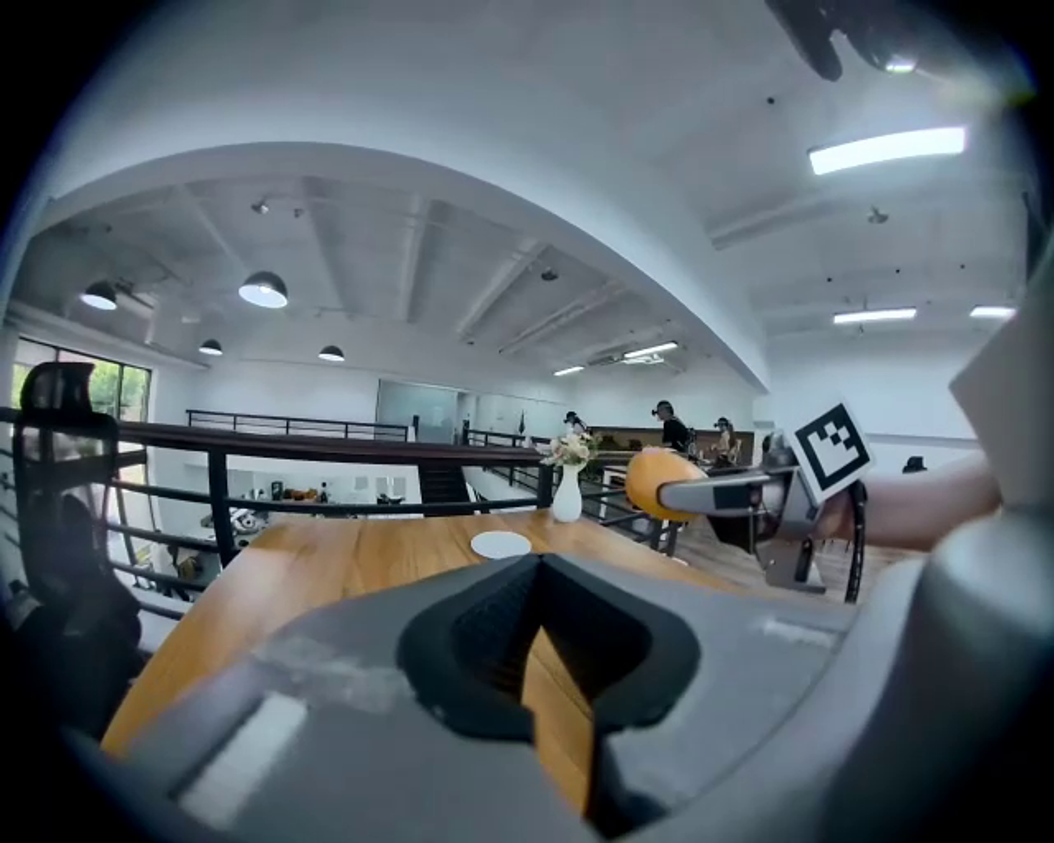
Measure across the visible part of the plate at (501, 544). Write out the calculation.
True size ≈ 16.0 cm
Edges: (471, 544), (531, 544)
Size in the image = 531 - 471 = 60 px
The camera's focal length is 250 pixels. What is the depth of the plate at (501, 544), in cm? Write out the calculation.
Distance = focal length * true size / size in the image = 250 * 16.0 / 60 = 66.7 cm
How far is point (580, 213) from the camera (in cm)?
118.5
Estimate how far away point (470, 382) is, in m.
6.276
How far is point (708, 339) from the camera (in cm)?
218.8
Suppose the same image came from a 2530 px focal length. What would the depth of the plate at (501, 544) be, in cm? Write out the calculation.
Distance = focal length * true size / size in the image = 2530 * 16.0 / 60 = 674.7 cm
